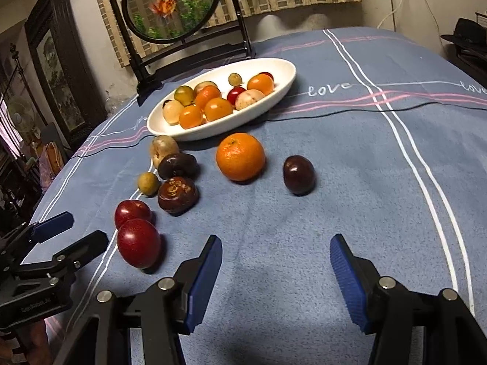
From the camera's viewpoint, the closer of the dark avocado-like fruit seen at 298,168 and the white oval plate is the dark avocado-like fruit.
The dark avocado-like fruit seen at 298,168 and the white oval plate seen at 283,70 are twenty-four centimetres apart.
